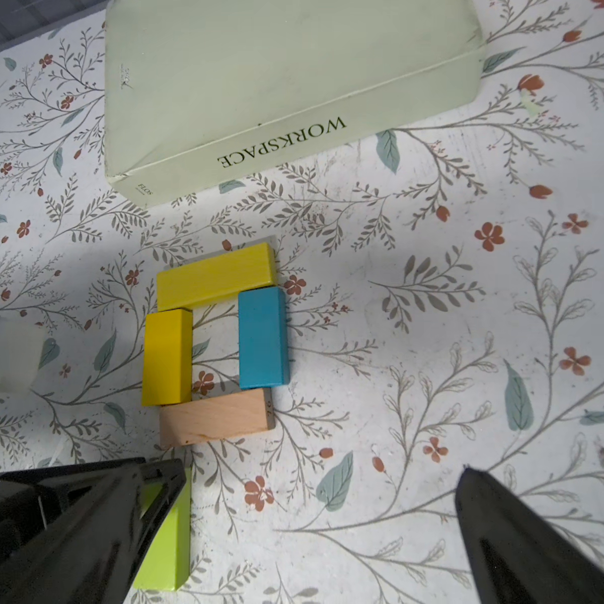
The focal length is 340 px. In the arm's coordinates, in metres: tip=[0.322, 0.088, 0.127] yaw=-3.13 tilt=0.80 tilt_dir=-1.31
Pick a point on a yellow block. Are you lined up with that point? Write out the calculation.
Yellow block: at (205, 282)
Going straight down, the gripper lands at: (353, 448)
Offset right in the picture ≈ -0.099 m
Offset up in the picture ≈ 0.101 m
Picture right, in the arm's axes = (cos(yaw), sin(yaw)) = (cos(-3.13), sin(-3.13)) = (-1.000, -0.012)
Picture up, in the arm's axes = (-sin(yaw), cos(yaw)) = (0.012, -1.000)
Move = offset right × picture right + offset up × picture up = -0.099 × (-1.000, -0.012) + 0.101 × (0.012, -1.000) = (0.100, -0.100) m
Target = tip + move = (0.322, 0.088) + (0.100, -0.100) = (0.422, -0.012) m
Length of the move = √(0.100² + (-0.100)²) = 0.141 m
Lined up (within 0.02 m)? 0.141 ≥ 0.02, so no
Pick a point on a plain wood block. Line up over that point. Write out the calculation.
Plain wood block: at (229, 416)
Going straight down, the gripper lands at: (353, 448)
Offset right in the picture ≈ -0.075 m
Offset up in the picture ≈ 0.016 m
Picture right, in the arm's axes = (cos(yaw), sin(yaw)) = (cos(-3.13), sin(-3.13)) = (-1.000, -0.012)
Picture up, in the arm's axes = (-sin(yaw), cos(yaw)) = (0.012, -1.000)
Move = offset right × picture right + offset up × picture up = -0.075 × (-1.000, -0.012) + 0.016 × (0.012, -1.000) = (0.075, -0.015) m
Target = tip + move = (0.322, 0.088) + (0.075, -0.015) = (0.397, 0.073) m
Length of the move = √(0.075² + (-0.015)²) = 0.076 m
Lined up before the move (within 0.02 m)? 0.076 ≥ 0.02, so no
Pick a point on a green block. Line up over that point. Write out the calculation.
Green block: at (165, 567)
Going straight down, the gripper lands at: (353, 448)
Offset right in the picture ≈ -0.111 m
Offset up in the picture ≈ -0.063 m
Picture right, in the arm's axes = (cos(yaw), sin(yaw)) = (cos(-3.13), sin(-3.13)) = (-1.000, -0.012)
Picture up, in the arm's axes = (-sin(yaw), cos(yaw)) = (0.012, -1.000)
Move = offset right × picture right + offset up × picture up = -0.111 × (-1.000, -0.012) + (-0.063) × (0.012, -1.000) = (0.110, 0.064) m
Target = tip + move = (0.322, 0.088) + (0.110, 0.064) = (0.432, 0.152) m
Length of the move = √(0.110² + 0.064²) = 0.127 m
Lined up before the move (within 0.02 m)? 0.127 ≥ 0.02, so no
